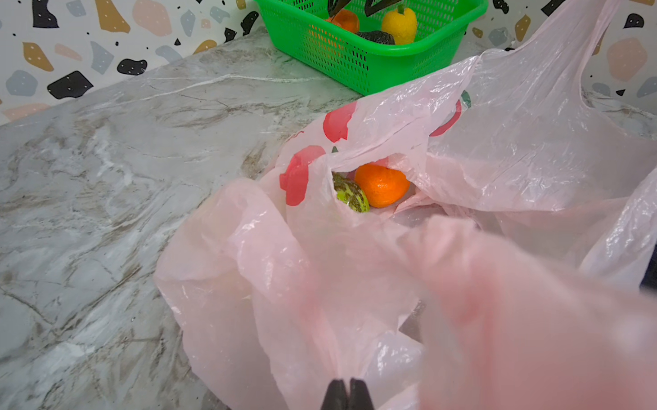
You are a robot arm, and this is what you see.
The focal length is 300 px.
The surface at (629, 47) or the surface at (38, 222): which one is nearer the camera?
The nearer to the camera, of the surface at (629, 47) and the surface at (38, 222), is the surface at (38, 222).
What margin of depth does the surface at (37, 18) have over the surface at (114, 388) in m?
Behind the surface at (114, 388), at a greater camera distance, sits the surface at (37, 18), by 0.24 meters.
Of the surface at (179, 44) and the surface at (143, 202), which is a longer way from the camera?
Of the surface at (179, 44) and the surface at (143, 202), the one with the larger depth is the surface at (179, 44).
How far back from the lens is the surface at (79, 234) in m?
The camera sees the surface at (79, 234) at a depth of 0.35 meters.
